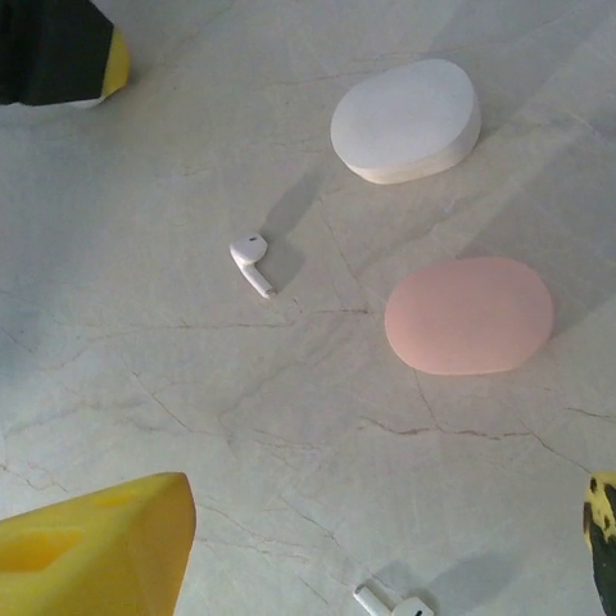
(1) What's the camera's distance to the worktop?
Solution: It's roughly 25.0 centimetres from the lens.
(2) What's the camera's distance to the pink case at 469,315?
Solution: It's roughly 17.4 centimetres from the lens.
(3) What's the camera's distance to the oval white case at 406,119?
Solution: It's roughly 19.2 centimetres from the lens.
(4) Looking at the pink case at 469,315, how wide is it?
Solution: 4.1 centimetres wide.
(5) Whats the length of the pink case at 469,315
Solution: 5.9 centimetres.
